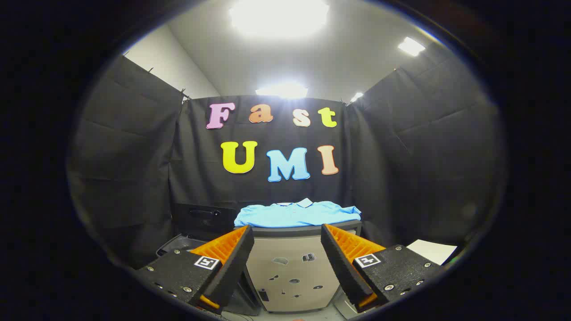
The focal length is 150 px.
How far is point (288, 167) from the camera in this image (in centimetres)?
123.4

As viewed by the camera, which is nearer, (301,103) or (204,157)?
(204,157)

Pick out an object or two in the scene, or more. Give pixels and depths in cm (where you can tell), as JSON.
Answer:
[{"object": "white sheet", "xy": [432, 251]}, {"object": "light blue polo shirt", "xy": [296, 213], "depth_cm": 49.7}, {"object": "pale cabinet", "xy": [292, 272], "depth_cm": 35.2}]

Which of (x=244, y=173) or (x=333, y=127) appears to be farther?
(x=333, y=127)

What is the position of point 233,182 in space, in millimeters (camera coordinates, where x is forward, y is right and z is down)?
(1143, -463, 150)

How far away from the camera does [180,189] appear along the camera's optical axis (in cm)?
91.3

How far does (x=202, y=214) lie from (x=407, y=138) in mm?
1261

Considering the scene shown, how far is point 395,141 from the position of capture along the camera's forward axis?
0.798 meters

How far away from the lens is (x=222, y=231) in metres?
0.580

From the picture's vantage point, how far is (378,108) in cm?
95.0

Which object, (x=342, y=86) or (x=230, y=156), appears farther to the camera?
(x=342, y=86)

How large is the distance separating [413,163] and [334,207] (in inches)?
24.54

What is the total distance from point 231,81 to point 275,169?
261.8cm

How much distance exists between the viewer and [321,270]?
356 mm

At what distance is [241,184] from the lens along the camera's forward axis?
3.779 feet

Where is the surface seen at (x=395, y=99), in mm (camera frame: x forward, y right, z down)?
(743, 767, -561)

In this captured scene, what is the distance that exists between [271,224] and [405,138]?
3.110ft

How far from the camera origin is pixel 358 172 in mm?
1160
